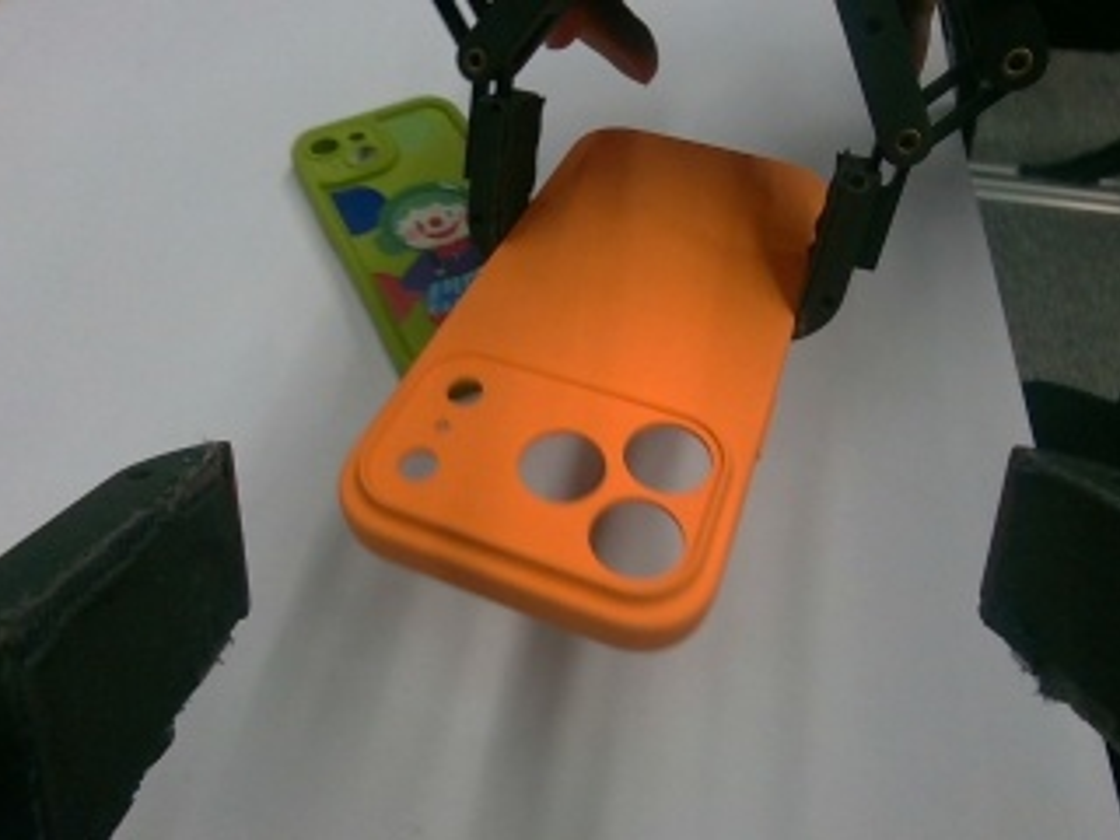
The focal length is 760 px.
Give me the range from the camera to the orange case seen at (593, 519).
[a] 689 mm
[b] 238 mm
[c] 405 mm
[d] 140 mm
[d] 140 mm
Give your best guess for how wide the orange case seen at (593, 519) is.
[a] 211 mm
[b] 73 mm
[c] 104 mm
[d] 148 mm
[b] 73 mm
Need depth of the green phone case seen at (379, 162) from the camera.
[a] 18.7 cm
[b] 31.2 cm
[b] 31.2 cm
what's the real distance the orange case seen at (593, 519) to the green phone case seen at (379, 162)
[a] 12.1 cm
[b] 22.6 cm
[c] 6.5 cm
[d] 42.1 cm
[b] 22.6 cm
